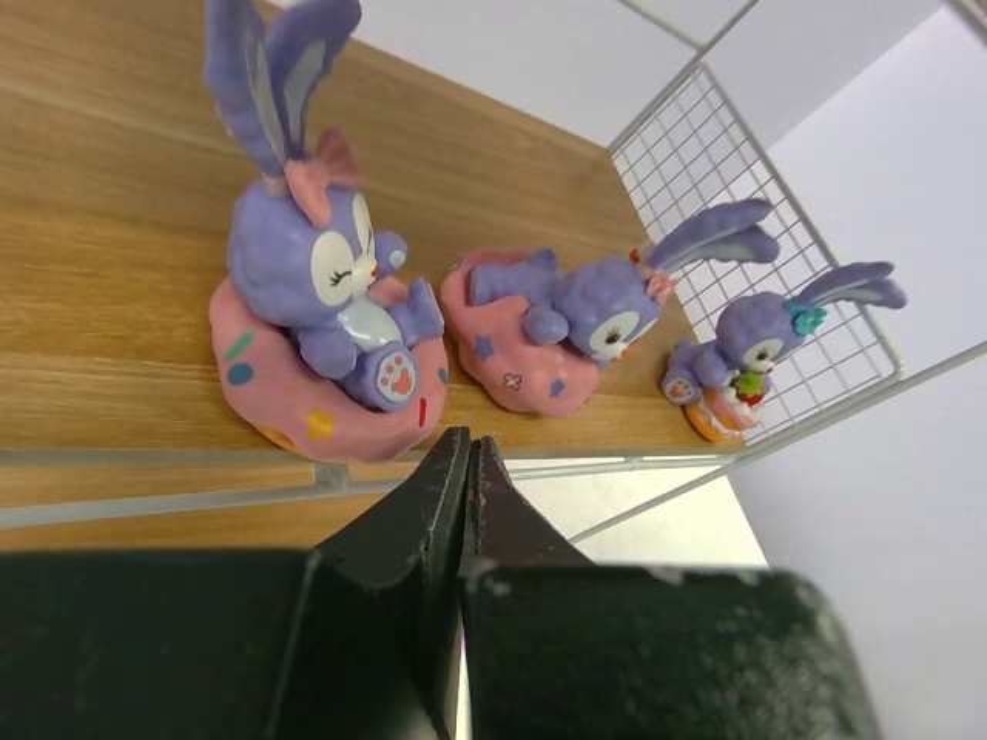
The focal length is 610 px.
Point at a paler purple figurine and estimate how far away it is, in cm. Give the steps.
Location: (762, 327)
Opposite edges: (668, 398), (884, 262)
Span in the image = √((884 - 668)² + (398 - 262)²) = 255 px
Physical span ≈ 8.9 cm
Distance = focal length × physical span / span in the image = 610 × 8.9 / 255 = 21.3 cm
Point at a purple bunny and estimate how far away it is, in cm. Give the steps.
Location: (306, 255)
Opposite edges: (267, 34), (364, 404)
Span in the image = √((364 - 267)² + (404 - 34)²) = 383 px
Physical span ≈ 7.5 cm
Distance = focal length × physical span / span in the image = 610 × 7.5 / 383 = 11.9 cm
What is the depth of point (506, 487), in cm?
10.5
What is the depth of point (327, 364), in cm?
13.0
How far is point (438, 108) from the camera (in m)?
0.265
